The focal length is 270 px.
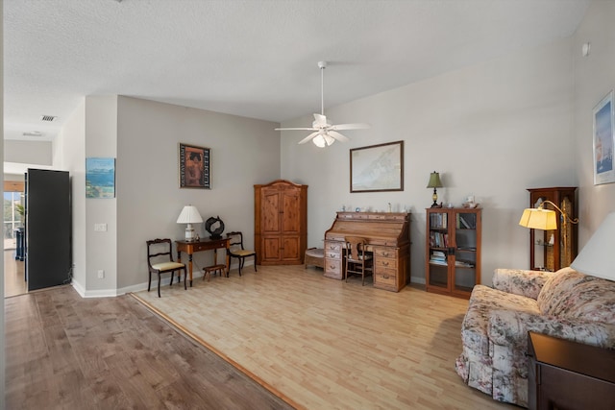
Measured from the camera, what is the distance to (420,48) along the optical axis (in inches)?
133

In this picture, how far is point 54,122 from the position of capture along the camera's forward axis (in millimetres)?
5750

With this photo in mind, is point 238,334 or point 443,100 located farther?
point 443,100

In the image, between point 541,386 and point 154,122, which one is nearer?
point 541,386

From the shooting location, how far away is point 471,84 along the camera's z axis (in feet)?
13.1

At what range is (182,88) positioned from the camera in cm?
434

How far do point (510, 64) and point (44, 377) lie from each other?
6.07 m

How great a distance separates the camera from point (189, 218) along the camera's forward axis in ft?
15.8

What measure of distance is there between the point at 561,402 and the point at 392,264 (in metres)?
2.98

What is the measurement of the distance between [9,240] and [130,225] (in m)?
9.14

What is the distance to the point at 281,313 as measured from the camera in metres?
3.49

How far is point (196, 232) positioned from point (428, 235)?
4.11 metres

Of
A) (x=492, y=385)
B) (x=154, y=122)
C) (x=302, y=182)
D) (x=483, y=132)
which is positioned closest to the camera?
(x=492, y=385)

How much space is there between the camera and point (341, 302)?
3.81 metres

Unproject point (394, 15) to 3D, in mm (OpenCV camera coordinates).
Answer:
(859, -1869, 2715)

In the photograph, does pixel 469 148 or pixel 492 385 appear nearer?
pixel 492 385

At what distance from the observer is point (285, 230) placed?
607 centimetres

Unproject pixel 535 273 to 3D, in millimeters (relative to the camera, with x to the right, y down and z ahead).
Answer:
(2388, 714, 2877)

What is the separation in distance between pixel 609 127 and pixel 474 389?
238cm

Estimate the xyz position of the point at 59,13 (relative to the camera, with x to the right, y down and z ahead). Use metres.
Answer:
(-2.31, -1.78, 2.55)

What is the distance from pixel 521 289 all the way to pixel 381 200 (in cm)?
255

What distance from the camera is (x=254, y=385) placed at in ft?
7.05

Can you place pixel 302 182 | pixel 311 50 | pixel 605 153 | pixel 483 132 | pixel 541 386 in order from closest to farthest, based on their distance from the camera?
pixel 541 386 < pixel 605 153 < pixel 311 50 < pixel 483 132 < pixel 302 182
